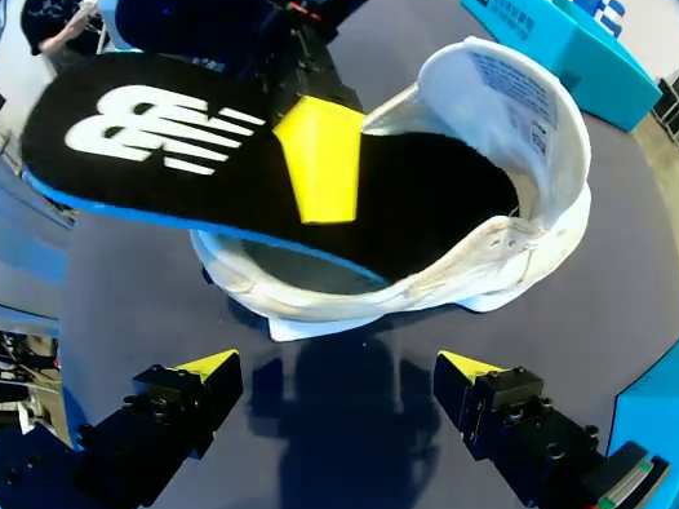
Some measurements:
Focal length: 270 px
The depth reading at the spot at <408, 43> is 0.290 m.
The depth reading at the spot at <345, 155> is 0.083 m.
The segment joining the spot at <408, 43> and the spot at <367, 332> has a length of 0.378 m.
